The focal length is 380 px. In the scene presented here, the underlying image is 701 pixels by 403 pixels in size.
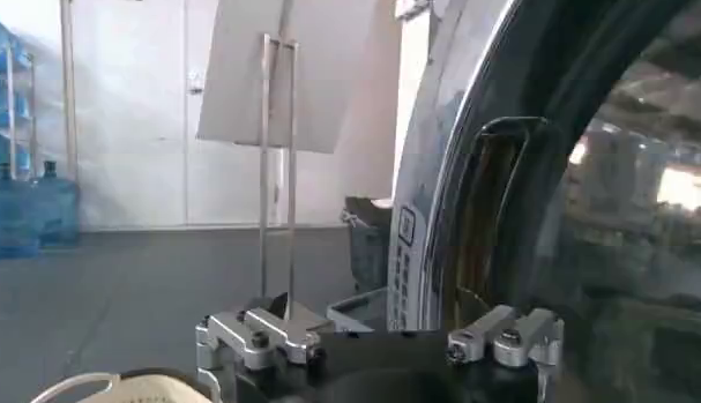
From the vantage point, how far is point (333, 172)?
3.354 meters

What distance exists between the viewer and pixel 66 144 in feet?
9.634

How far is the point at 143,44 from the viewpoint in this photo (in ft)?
9.982

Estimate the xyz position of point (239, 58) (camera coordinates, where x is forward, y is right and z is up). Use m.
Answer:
(1.308, -0.376, 0.485)

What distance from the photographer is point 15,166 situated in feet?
8.416

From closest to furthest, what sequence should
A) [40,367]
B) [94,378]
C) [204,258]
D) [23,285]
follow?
[94,378] < [40,367] < [23,285] < [204,258]

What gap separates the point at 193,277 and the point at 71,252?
968mm

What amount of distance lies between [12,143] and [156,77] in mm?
1058

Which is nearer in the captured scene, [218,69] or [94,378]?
[94,378]

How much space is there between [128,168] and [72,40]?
1013 millimetres

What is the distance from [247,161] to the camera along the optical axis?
3.279m

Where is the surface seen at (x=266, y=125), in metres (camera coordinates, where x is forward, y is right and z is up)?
(1.339, -0.292, 0.264)

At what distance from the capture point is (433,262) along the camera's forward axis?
0.738ft

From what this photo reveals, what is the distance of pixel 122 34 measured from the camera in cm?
300.0

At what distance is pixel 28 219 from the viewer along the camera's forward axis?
2.401m

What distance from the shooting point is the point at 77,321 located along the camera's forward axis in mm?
1428

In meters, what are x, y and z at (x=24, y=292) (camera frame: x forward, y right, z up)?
(1.665, -1.417, -0.397)

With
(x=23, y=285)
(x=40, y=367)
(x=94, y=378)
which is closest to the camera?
(x=94, y=378)

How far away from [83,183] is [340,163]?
2.028 metres

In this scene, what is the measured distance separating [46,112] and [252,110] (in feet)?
8.170

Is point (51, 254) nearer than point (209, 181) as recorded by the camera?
Yes

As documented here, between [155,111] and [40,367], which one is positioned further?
[155,111]

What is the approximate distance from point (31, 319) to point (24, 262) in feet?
2.972
